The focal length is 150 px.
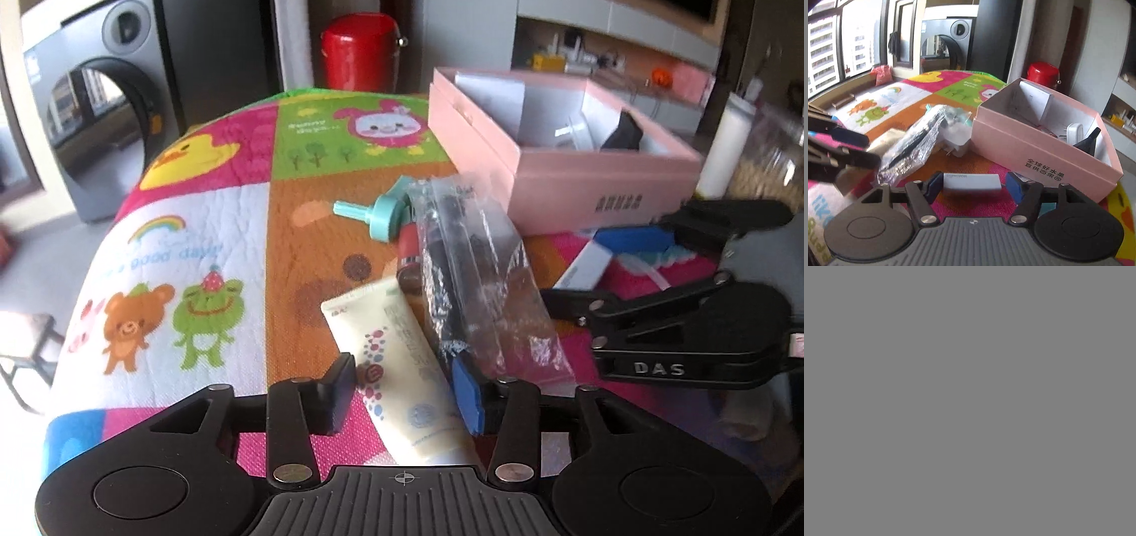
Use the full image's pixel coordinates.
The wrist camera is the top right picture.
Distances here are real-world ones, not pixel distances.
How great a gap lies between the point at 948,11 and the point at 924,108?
4.421 feet

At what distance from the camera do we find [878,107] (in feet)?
0.860

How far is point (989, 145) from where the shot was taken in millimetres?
187

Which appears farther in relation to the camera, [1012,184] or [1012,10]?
[1012,10]

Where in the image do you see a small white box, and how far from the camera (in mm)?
(973, 182), 133 mm

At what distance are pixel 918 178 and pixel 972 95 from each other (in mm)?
244

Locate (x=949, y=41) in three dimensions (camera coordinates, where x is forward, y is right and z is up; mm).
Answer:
(1109, -207, 833)

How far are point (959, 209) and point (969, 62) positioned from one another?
1.306 meters

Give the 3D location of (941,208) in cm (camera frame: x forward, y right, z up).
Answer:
(13.9, -3.2, -7.0)

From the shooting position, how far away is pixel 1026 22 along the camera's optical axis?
2.681 feet

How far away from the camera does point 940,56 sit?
1.236m

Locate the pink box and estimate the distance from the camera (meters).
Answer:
(1044,155), 0.154 meters

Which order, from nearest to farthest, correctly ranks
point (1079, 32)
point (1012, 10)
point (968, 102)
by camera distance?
1. point (968, 102)
2. point (1012, 10)
3. point (1079, 32)

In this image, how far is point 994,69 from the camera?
1161mm

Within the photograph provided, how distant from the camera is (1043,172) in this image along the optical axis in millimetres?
165

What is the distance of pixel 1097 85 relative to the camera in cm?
110.4

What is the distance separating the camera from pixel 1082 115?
26.7 cm

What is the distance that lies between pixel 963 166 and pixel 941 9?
1.551 meters

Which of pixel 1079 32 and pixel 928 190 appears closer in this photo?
pixel 928 190
